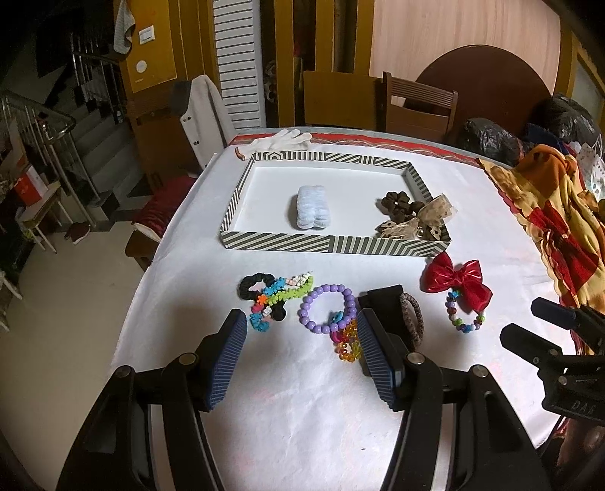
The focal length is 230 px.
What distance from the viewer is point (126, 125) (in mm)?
1739

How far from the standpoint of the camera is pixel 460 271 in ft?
0.91

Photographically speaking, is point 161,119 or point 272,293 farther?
point 161,119

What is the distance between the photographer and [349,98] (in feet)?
2.83

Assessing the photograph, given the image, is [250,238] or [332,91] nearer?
[250,238]

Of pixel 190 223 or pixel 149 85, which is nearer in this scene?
pixel 190 223

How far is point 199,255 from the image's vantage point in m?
0.32

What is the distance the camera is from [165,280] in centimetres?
29.0

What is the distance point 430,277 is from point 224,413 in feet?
0.99

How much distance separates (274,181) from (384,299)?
11.70 inches

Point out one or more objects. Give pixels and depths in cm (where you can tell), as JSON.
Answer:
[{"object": "striped tray", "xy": [329, 244], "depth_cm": 30.4}, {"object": "brown leopard bow", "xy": [414, 222], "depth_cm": 31.0}, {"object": "pale blue scrunchie", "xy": [312, 207], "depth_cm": 31.8}, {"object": "white glove", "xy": [282, 142], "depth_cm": 52.7}, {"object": "purple bead bracelet", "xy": [327, 310]}, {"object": "red bow", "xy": [458, 283], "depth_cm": 26.9}]

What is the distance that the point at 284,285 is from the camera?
0.942ft

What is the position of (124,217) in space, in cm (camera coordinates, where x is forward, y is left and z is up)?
(152.4, 151.7, 30.5)

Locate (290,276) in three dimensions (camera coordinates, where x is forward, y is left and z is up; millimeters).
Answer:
(298, 16, -29)

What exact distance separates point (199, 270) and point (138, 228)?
31.20 inches

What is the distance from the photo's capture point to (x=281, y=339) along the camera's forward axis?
0.805 feet

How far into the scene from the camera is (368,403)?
199mm

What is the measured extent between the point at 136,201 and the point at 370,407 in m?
2.23
